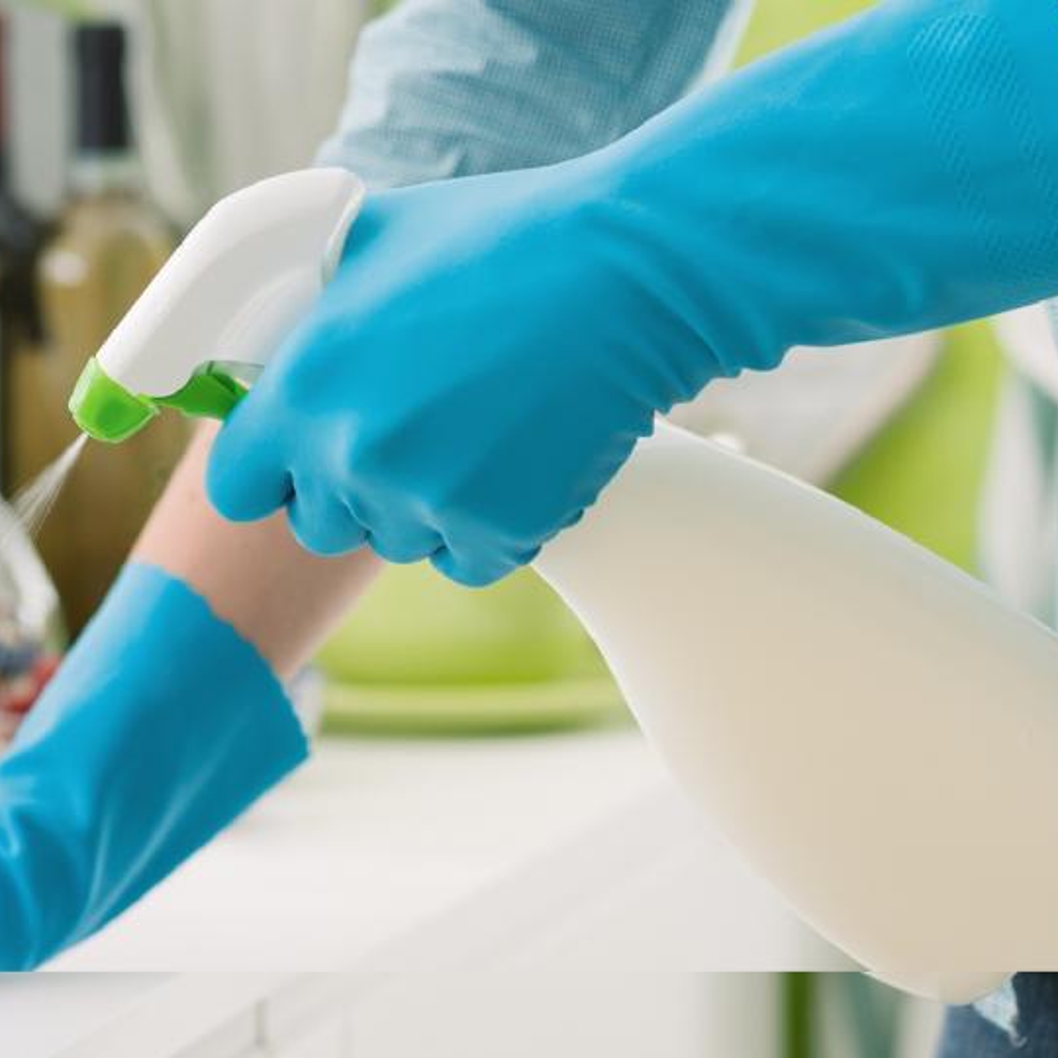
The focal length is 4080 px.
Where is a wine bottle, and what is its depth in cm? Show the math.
Location: (79, 330)
Opposite edges: (79, 625), (104, 28)
Size in the image = sqrt((104 - 79)**2 + (625 - 28)**2) = 598 px
Real size ~ 25.5 cm
Depth = focal length * real size / size in the image = 4080 * 25.5 / 598 = 174.0 cm
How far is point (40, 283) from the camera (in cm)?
179.2
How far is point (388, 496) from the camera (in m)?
1.038
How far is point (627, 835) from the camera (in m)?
1.485
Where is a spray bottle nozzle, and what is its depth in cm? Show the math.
Location: (218, 304)
Opposite edges: (91, 435), (347, 173)
Size in the image = sqrt((347 - 91)**2 + (435 - 173)**2) = 366 px
Real size ~ 9.2 cm
Depth = focal length * real size / size in the image = 4080 * 9.2 / 366 = 102.6 cm
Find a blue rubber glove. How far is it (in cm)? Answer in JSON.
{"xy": [0, 841], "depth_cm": 124.0}
